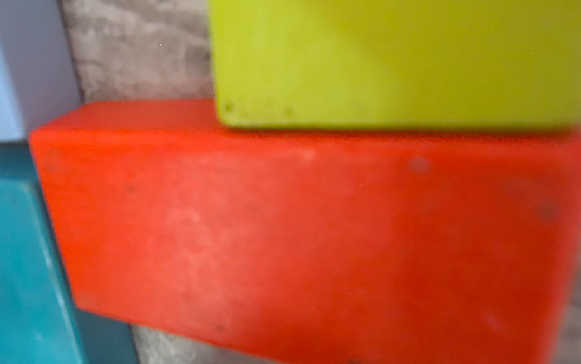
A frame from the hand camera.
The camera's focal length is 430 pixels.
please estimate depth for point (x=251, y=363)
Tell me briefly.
Relative to the camera, point (x=251, y=363) sits at a depth of 7.9cm.
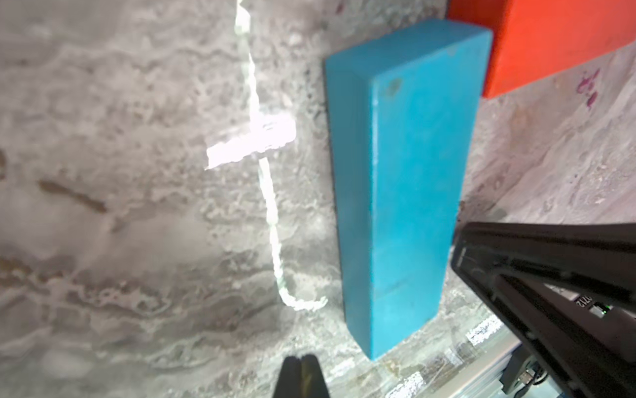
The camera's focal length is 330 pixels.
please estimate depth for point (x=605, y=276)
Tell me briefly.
Relative to the camera, point (x=605, y=276) sits at a depth of 9.3cm.
